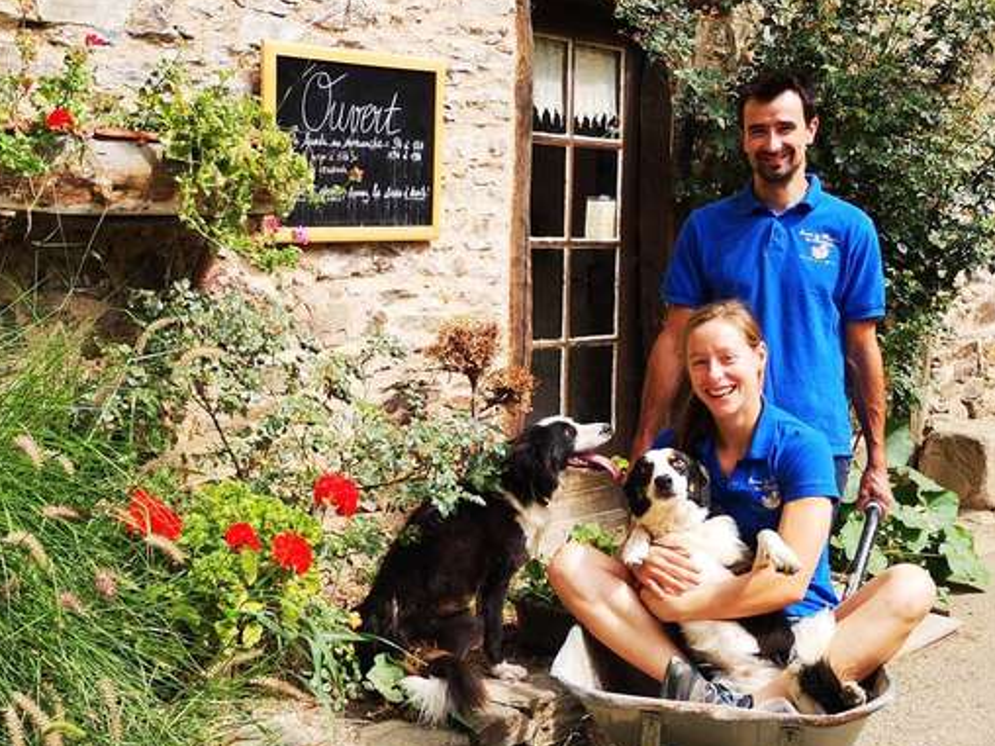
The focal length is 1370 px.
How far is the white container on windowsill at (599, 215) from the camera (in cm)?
596.1
